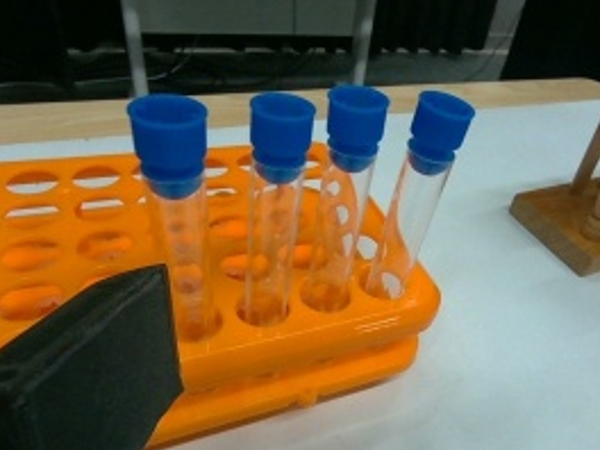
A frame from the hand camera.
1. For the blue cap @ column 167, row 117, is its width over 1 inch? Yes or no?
No.
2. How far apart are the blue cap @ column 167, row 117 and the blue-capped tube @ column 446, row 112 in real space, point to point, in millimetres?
70 millimetres.
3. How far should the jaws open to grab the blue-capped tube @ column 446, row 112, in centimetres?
1.3 centimetres.
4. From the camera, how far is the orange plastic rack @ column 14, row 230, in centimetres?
17.4 centimetres.
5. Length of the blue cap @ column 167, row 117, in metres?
0.022 metres.
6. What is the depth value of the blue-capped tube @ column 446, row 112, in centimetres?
13.3 centimetres.
